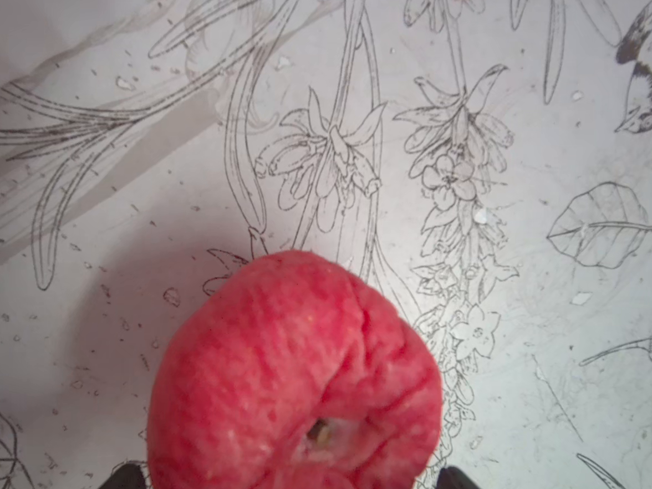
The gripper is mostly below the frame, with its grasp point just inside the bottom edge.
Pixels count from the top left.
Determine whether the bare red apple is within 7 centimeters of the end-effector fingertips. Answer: Yep.
